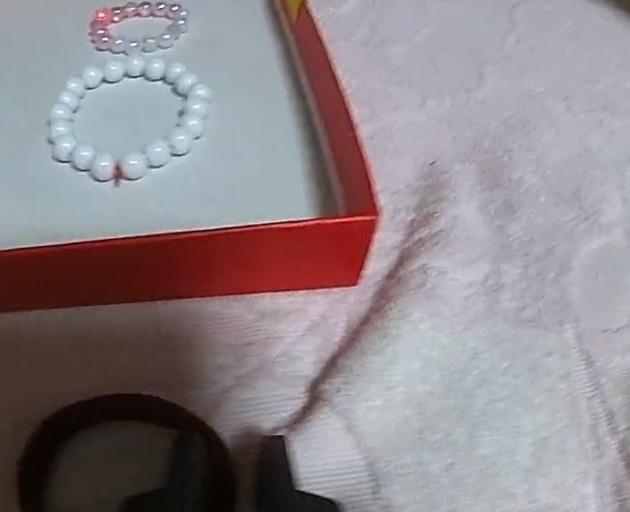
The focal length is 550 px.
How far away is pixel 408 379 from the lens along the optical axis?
0.14 m

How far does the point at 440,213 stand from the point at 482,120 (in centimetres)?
6.6

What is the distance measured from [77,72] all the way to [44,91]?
1.8 centimetres

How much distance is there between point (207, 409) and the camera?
0.13m

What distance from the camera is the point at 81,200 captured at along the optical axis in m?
0.17

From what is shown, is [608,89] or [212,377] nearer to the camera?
[212,377]

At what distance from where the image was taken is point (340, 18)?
270 millimetres

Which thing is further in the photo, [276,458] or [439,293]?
[439,293]

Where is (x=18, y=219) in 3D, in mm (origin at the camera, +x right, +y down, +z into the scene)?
(-95, -13, 160)

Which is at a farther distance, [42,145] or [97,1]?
[97,1]

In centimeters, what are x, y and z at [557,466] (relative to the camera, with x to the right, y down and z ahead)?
(6.8, 5.5, 13.3)

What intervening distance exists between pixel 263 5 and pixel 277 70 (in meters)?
0.06

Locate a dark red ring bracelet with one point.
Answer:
(71, 436)

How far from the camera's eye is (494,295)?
6.60 inches

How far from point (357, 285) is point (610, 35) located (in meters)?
0.30

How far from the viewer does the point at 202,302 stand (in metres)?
0.15

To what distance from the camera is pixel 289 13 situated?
9.20 inches

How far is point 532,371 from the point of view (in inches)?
5.97
